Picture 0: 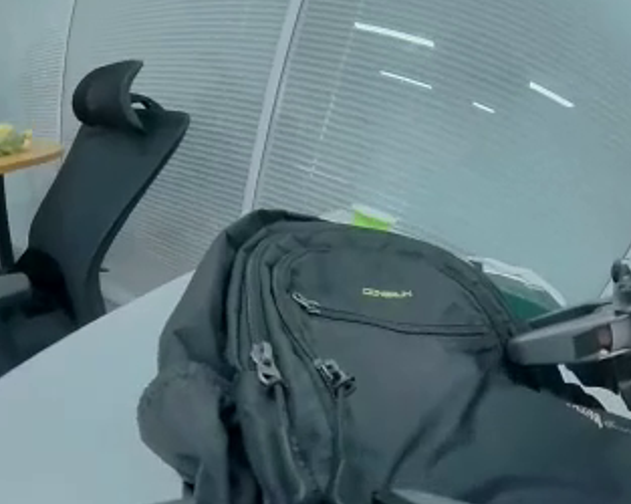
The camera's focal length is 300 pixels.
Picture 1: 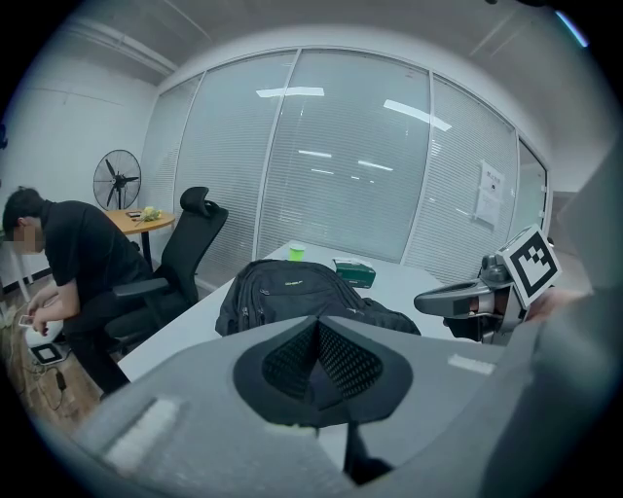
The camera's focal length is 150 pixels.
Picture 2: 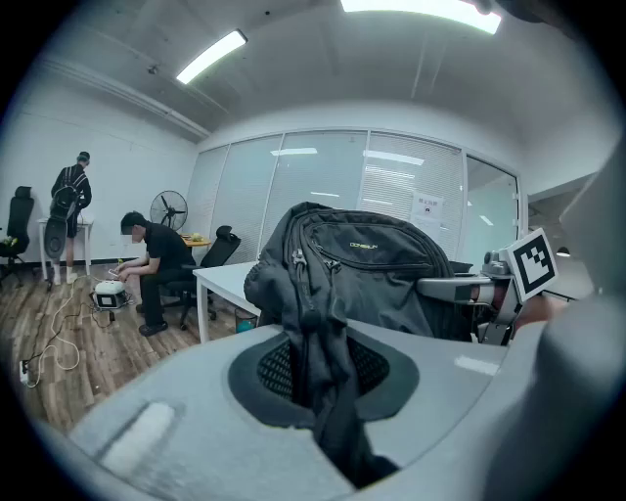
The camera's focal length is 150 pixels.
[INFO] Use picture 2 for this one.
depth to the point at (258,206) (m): 1.774
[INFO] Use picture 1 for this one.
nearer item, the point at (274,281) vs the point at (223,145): point at (274,281)
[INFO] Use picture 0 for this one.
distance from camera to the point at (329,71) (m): 0.833
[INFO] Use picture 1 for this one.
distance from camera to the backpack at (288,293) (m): 0.364
